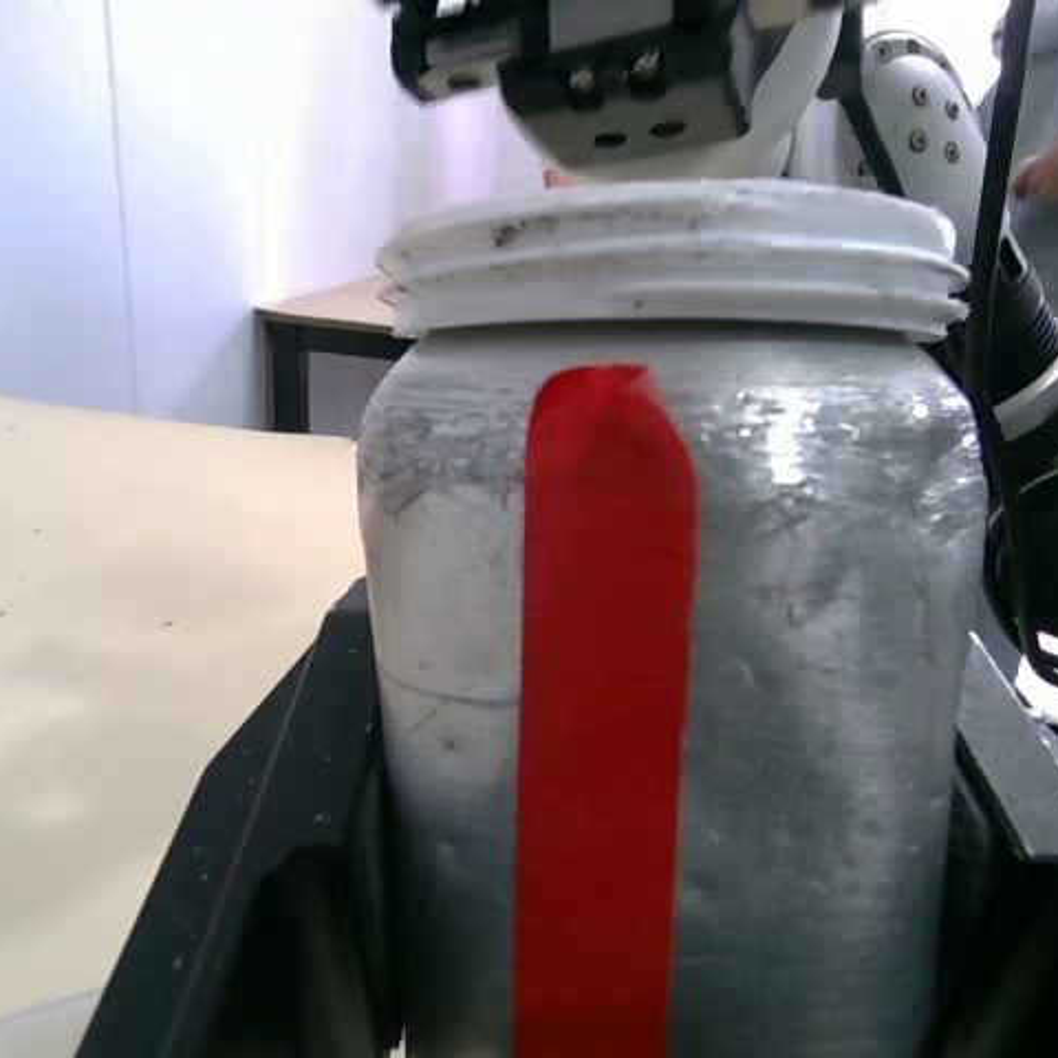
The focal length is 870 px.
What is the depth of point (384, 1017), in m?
0.06
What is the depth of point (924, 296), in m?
0.06
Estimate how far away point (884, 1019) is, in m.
0.06
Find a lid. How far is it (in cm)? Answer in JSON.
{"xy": [763, 252], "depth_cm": 5.7}
